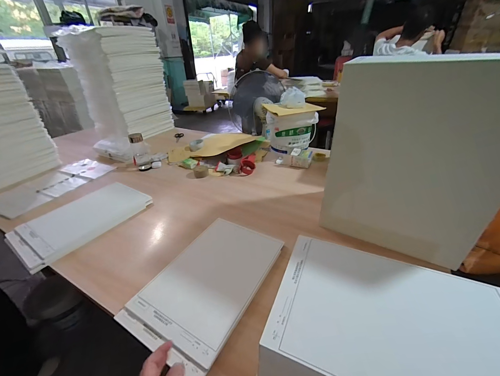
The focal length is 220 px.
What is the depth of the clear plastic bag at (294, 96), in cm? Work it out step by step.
Edges: (280, 97), (305, 97)
True span ≈ 13.0 cm
Span in the image = 305 - 280 = 25 px
Distance = focal length × true span / span in the image = 220 × 13.0 / 25 = 114.4 cm
